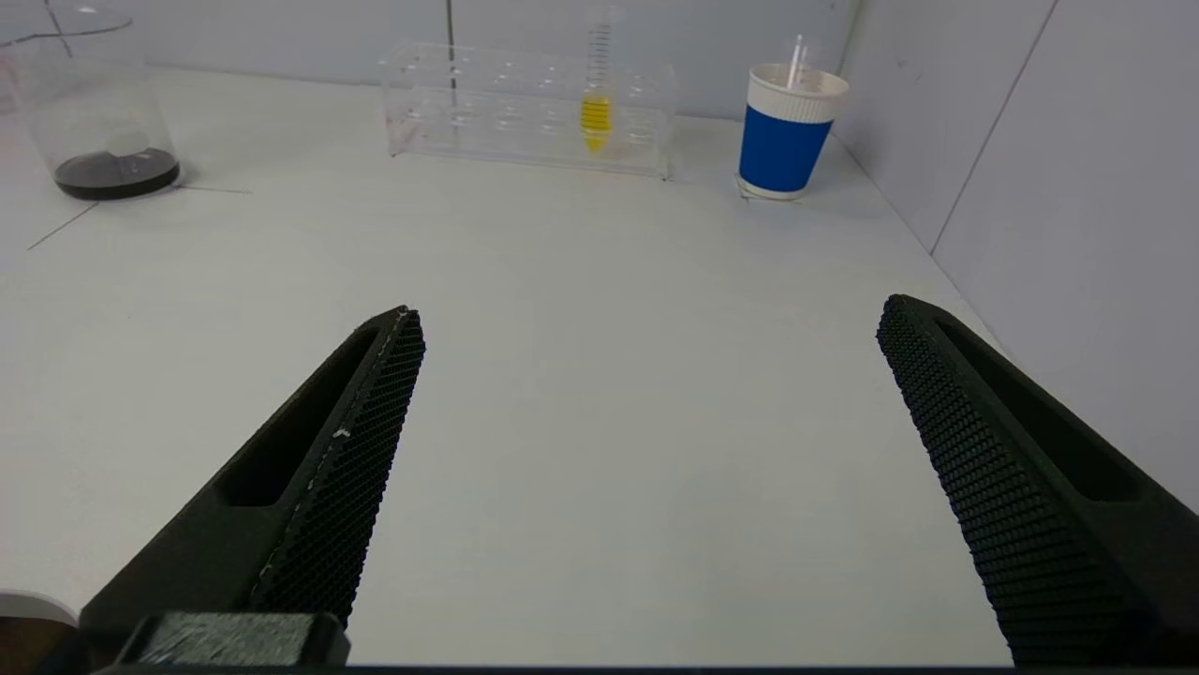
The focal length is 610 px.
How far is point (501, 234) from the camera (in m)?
0.42
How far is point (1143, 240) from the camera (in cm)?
29.1
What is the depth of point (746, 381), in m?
0.33
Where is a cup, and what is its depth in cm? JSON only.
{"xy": [789, 113], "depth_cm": 45.7}
